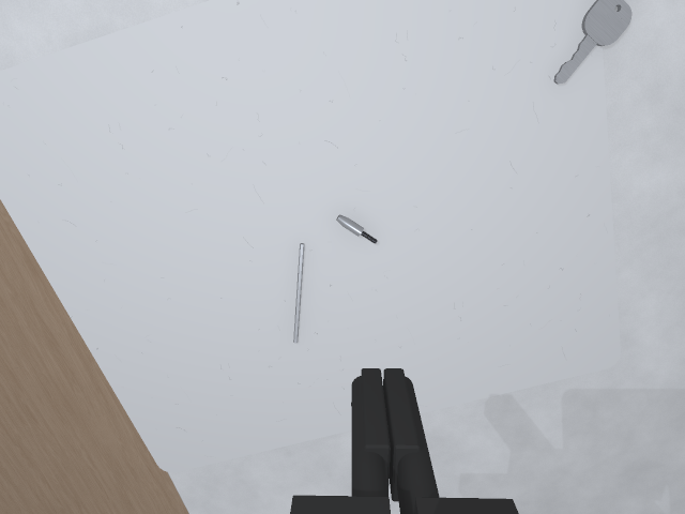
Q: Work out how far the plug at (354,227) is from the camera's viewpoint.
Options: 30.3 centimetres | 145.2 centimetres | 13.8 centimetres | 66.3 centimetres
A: 30.3 centimetres
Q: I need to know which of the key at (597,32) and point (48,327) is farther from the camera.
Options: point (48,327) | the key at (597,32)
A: point (48,327)
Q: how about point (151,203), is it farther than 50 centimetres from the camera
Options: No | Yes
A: No
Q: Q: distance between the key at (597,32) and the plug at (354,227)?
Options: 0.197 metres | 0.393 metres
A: 0.197 metres
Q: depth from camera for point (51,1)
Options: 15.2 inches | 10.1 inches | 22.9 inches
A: 10.1 inches
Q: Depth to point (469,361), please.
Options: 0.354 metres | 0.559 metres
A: 0.354 metres
